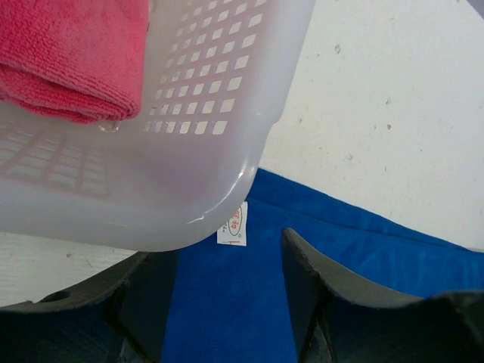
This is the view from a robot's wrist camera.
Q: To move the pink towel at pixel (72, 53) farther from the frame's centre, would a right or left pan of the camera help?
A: right
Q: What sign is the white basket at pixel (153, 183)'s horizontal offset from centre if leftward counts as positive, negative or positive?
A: positive
